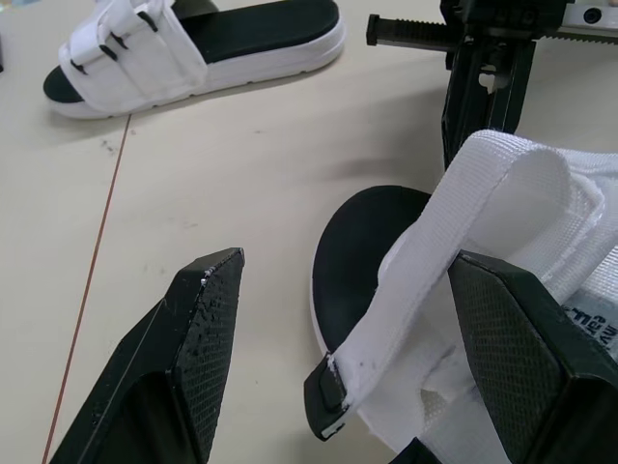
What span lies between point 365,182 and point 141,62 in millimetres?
192

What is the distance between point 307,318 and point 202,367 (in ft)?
0.397

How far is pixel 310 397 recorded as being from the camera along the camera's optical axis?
0.125 m

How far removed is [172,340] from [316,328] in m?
0.116

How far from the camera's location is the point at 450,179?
0.325ft

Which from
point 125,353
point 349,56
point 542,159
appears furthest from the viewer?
point 349,56

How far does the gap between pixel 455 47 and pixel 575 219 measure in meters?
0.118

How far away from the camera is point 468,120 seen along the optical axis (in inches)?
6.42

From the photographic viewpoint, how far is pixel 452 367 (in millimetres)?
101

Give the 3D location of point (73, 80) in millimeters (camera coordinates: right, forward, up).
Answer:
(-180, 286, 116)

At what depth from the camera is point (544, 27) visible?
0.472 feet

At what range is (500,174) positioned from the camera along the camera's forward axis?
0.279 ft

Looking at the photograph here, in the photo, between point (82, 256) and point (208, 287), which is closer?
point (208, 287)

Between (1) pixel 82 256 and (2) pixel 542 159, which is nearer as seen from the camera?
(2) pixel 542 159

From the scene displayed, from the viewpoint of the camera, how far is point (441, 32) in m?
0.178

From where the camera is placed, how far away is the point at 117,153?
0.965 ft

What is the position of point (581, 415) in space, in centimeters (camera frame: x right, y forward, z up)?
(4.2, 5.8, -2.8)

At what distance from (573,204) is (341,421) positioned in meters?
0.088

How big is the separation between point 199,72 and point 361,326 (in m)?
0.254

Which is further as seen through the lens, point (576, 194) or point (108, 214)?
point (108, 214)

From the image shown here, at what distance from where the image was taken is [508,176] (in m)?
0.089

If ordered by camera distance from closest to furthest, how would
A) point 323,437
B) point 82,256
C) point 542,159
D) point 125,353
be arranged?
point 125,353 → point 542,159 → point 323,437 → point 82,256

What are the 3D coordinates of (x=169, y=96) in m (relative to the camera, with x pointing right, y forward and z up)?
(-0.114, 0.305, 0.110)
